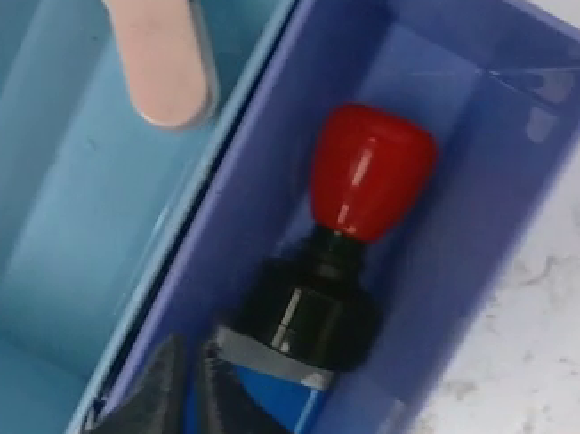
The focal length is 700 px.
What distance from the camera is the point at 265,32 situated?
0.16m

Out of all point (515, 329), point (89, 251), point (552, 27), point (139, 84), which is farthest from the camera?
point (515, 329)

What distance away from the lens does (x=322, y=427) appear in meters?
0.23

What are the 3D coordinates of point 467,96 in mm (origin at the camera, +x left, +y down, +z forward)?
(-57, -39, 238)

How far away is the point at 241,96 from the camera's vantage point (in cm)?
16.4

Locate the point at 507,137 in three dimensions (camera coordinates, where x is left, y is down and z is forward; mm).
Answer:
(-59, -22, 203)

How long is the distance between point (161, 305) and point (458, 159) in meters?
0.11

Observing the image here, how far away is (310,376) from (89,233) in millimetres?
89

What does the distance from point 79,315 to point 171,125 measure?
8.8 cm

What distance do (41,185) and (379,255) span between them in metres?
0.12

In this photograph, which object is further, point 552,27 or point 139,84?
point 139,84

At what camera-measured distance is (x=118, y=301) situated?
0.782ft

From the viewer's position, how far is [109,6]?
0.19 m

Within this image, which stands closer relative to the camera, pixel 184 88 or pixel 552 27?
pixel 552 27

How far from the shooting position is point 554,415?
0.863ft

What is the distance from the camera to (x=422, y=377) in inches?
7.21

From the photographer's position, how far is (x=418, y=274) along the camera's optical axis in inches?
8.33

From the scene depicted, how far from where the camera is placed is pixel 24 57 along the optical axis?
0.22m

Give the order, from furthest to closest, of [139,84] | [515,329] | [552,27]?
[515,329], [139,84], [552,27]

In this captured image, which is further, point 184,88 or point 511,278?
point 511,278

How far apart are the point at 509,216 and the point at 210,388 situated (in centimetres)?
10.1

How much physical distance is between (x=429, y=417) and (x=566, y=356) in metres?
0.05

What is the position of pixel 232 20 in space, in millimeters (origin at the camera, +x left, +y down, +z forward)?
(19, -63, 227)
